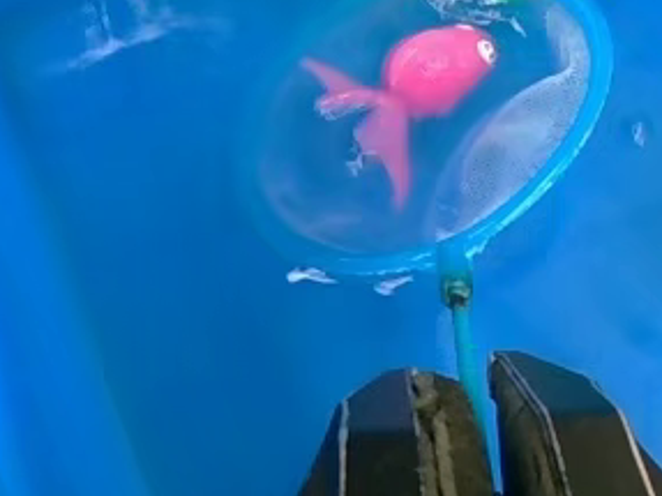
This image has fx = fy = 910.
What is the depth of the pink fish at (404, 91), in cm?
17.2
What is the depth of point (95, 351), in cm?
16.2
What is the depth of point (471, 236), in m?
0.153
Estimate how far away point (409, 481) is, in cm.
6.9
